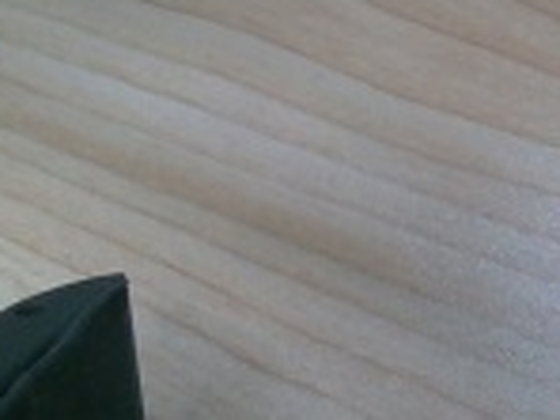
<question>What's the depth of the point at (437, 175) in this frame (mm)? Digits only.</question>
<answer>115</answer>
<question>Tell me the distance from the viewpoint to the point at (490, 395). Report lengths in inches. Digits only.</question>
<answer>3.9</answer>
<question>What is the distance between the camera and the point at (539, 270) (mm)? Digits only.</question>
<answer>105</answer>
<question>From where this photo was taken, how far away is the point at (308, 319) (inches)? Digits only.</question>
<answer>4.2</answer>
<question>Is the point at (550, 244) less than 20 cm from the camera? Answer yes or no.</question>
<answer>yes</answer>
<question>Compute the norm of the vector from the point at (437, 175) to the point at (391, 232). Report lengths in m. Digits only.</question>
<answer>0.011</answer>
